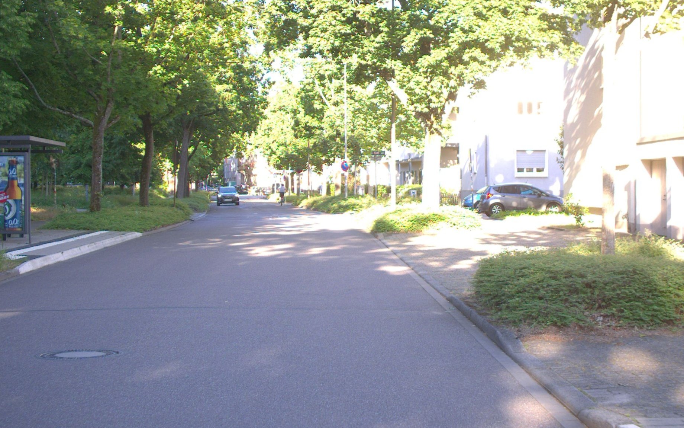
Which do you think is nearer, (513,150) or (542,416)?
(542,416)

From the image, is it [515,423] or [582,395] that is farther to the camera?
[582,395]

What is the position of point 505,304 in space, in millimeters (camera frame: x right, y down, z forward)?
(1833, 1011, 14330)

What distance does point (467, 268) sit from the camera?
23.1 metres

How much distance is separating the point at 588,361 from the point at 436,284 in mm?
8475

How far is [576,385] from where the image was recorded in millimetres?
10334

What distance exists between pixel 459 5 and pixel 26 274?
16.7m

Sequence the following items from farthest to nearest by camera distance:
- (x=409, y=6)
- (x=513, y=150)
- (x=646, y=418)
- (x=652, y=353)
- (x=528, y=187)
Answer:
(x=513, y=150), (x=528, y=187), (x=409, y=6), (x=652, y=353), (x=646, y=418)

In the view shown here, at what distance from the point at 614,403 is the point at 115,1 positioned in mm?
34429

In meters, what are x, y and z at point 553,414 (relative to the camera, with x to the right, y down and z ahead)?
(1.55, 1.46, 9.36)

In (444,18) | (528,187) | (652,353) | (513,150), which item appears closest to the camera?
(652,353)

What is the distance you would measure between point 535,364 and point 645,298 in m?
1.76

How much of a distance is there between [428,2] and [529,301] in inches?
888

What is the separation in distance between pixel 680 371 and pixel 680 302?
2009 millimetres

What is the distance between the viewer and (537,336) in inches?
495

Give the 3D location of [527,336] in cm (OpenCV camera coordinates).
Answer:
(185, 122, 1272)

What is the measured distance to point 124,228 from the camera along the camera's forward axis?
120 ft

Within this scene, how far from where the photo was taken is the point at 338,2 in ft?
112

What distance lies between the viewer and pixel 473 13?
34343 millimetres

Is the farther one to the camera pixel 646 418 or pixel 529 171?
pixel 529 171

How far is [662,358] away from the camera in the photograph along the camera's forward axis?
453 inches

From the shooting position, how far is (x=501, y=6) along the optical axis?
131 feet

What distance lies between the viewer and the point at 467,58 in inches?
1453
